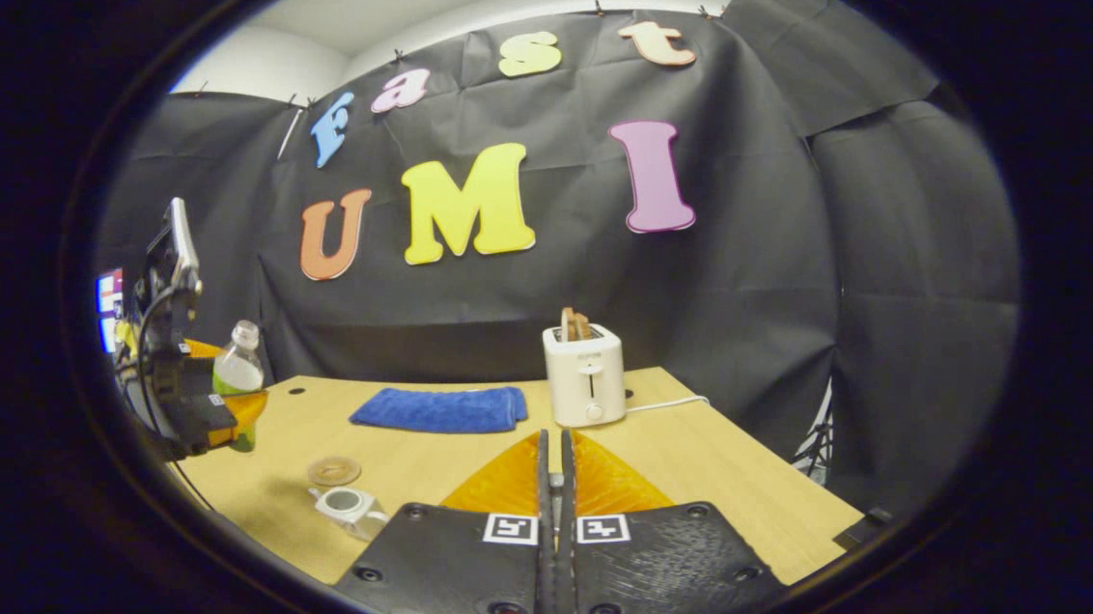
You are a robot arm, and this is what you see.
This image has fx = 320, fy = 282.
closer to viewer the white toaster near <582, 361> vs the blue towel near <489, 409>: the white toaster
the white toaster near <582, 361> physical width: 12.1cm
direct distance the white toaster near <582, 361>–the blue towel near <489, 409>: 24.3cm
